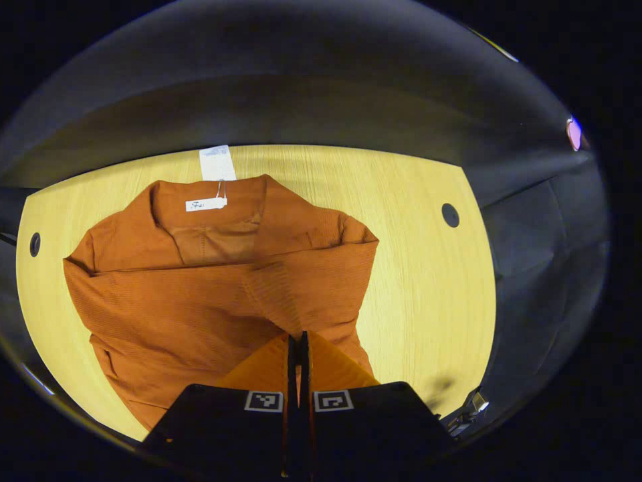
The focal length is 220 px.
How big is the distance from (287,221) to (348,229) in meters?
0.078

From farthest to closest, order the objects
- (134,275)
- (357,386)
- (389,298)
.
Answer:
(389,298), (134,275), (357,386)

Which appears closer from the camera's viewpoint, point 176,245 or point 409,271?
point 176,245

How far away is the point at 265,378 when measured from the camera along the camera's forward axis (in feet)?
0.260

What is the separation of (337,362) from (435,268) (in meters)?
0.291

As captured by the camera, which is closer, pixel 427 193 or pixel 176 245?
pixel 176 245

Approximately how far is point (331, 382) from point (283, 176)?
0.287 metres

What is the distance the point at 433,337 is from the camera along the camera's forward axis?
29.2 cm

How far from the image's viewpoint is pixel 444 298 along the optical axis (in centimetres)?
31.5

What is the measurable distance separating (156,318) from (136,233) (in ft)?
0.419

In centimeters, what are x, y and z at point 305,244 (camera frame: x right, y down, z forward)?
(-1.9, 0.4, 25.9)

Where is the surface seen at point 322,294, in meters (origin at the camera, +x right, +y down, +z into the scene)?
(0.002, 0.072, 0.246)

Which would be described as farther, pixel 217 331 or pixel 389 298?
pixel 389 298

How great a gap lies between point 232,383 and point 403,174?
1.286 ft

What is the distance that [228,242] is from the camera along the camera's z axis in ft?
0.787

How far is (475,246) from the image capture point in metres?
0.363

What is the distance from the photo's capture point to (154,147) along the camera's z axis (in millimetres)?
213

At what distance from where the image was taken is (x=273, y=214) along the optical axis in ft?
0.835

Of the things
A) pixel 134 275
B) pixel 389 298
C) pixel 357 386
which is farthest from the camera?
pixel 389 298

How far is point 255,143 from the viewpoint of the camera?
289 millimetres

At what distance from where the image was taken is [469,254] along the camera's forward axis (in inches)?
13.92

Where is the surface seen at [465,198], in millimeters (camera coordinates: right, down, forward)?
(323, -107, 390)

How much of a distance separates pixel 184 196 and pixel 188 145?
0.097 metres
